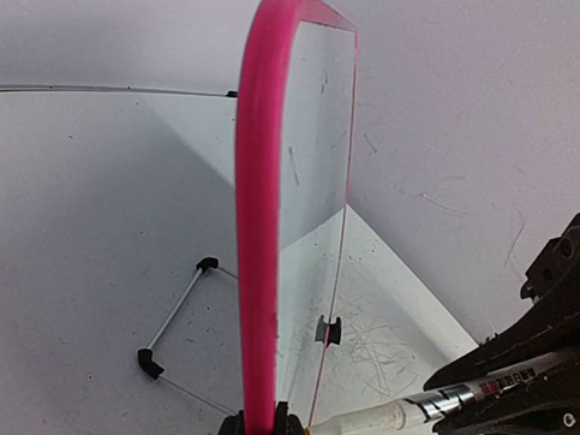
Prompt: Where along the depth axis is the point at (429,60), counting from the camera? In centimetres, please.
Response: Approximately 69.5 centimetres

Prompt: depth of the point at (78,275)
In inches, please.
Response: Approximately 12.0 inches

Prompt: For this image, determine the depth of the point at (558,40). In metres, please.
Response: Approximately 0.571 metres

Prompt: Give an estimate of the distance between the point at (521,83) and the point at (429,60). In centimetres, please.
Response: Approximately 17.7 centimetres

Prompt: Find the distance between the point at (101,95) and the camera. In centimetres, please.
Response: Approximately 52.4 centimetres

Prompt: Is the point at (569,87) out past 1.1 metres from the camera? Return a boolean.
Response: False

